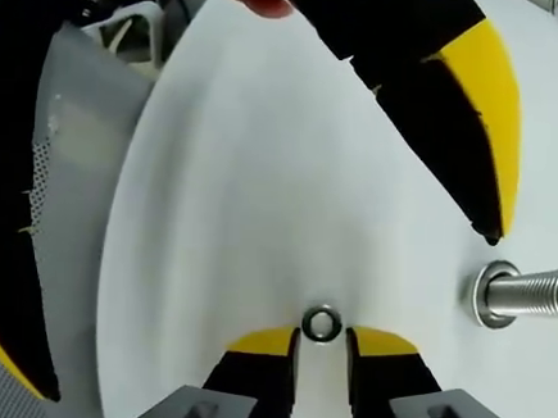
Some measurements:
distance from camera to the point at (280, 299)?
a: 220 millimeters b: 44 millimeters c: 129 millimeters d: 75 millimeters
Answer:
c
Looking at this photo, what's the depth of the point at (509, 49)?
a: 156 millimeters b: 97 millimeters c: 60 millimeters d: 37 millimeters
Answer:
a
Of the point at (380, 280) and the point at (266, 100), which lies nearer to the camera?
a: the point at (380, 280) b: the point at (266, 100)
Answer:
a
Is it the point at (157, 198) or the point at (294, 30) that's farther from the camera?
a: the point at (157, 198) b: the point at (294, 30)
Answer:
b
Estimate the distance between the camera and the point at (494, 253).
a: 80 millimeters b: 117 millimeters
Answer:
b
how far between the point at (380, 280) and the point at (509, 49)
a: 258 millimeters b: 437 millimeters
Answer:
a
